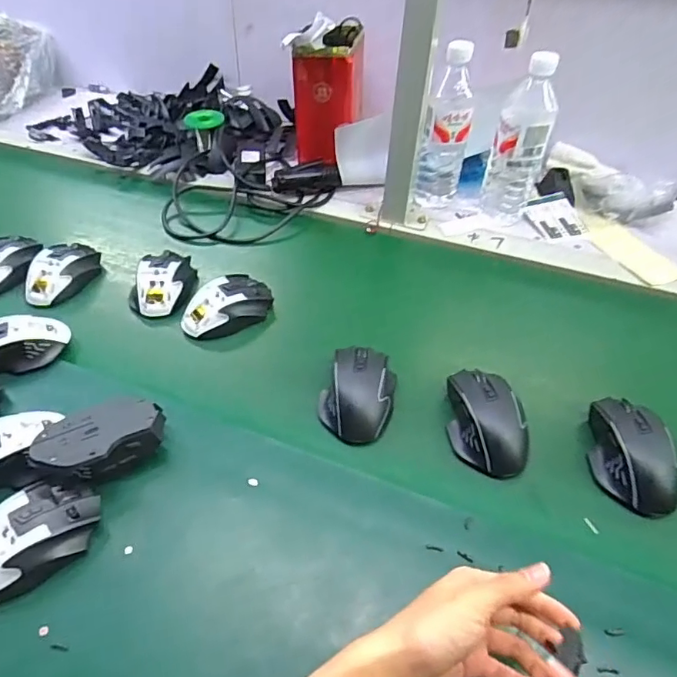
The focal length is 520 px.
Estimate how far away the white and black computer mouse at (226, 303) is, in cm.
64.3
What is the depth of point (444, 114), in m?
0.710
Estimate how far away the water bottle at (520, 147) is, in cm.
70.2
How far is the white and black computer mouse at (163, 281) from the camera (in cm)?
67.6
